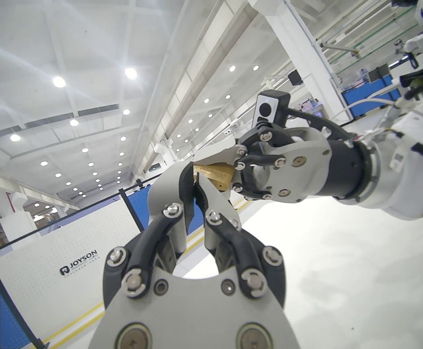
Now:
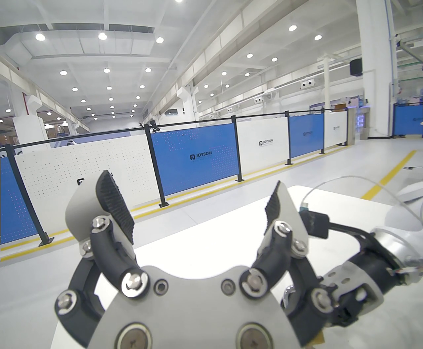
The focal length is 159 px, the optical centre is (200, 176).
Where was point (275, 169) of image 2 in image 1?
hidden
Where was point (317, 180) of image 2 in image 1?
hidden
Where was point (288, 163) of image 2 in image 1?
hidden
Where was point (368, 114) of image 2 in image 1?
[324, 110]
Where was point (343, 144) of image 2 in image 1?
hidden
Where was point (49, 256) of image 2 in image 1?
out of view
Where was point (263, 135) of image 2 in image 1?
hidden
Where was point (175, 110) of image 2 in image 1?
[157, 164]
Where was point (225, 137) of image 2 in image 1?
hidden
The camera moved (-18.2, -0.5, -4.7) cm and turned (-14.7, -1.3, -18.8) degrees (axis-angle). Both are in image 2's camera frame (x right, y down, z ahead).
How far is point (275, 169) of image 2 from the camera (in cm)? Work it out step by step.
Same point in image 1: hidden, so can't triangulate
Estimated depth ~ 313.0 cm
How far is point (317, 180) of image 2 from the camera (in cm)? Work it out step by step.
Same point in image 1: hidden, so can't triangulate
Estimated depth ~ 235.9 cm
